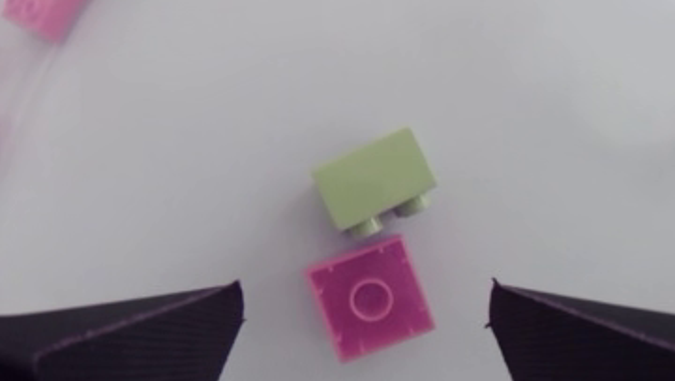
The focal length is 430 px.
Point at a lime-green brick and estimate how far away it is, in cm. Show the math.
Pixel: (374, 181)
Endpoints: (327, 209), (427, 161)
Size in pixels = sqrt((427 - 327)^2 + (209 - 161)^2) = 111 px
Real size: about 3.1 cm
Distance = focal length * real size / size in pixels = 430 * 3.1 / 111 = 12.0 cm
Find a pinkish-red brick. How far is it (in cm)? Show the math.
Pixel: (368, 299)
Endpoints: (323, 316), (417, 279)
Size in pixels = sqrt((417 - 323)^2 + (316 - 279)^2) = 101 px
Real size: about 3.1 cm
Distance = focal length * real size / size in pixels = 430 * 3.1 / 101 = 13.2 cm
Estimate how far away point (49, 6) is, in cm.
12.9
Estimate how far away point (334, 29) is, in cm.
15.4
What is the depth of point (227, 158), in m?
0.148
